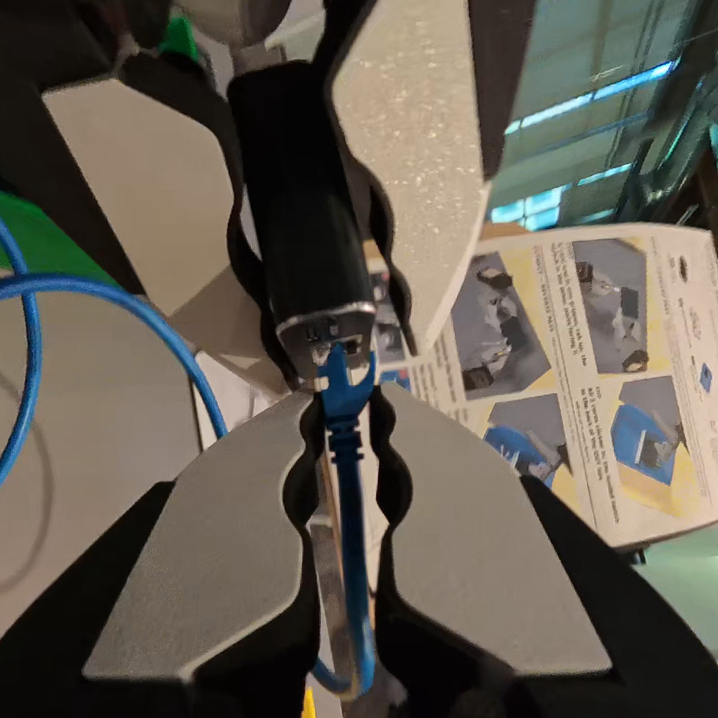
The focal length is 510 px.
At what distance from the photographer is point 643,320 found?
48.3 cm

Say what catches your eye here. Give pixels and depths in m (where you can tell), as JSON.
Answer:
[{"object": "printed instruction sheet", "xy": [623, 380], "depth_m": 0.464}, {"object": "switch", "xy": [304, 228], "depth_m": 0.109}, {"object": "blue ethernet cord", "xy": [341, 433]}]

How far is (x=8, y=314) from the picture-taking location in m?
0.335

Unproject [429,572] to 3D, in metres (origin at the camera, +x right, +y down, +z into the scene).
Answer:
(0.011, 0.033, 0.074)

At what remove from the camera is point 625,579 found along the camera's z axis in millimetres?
73

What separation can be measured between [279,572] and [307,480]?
0.028 meters

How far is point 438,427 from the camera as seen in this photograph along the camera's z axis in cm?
10.9

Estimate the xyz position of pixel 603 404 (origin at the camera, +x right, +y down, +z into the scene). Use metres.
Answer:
(0.217, 0.045, 0.455)

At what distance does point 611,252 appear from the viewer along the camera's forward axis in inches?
19.27

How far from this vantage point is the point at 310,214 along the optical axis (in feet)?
0.359

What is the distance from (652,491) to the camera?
444 millimetres

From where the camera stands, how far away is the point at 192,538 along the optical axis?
0.080m
